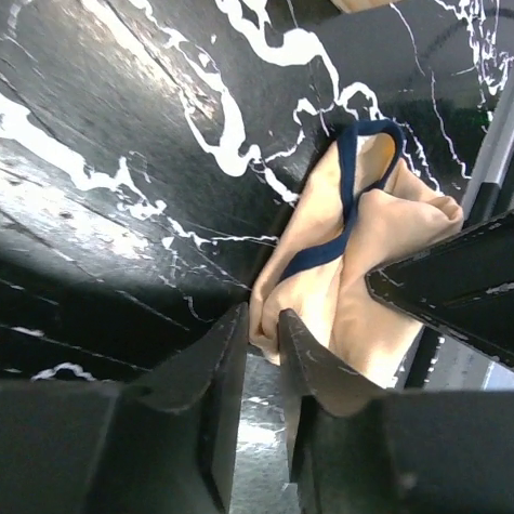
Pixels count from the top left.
I need the distance from the fingertips to the underwear located at column 350, row 271. [inches] Format: JSON
Answer:
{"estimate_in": 2.0}
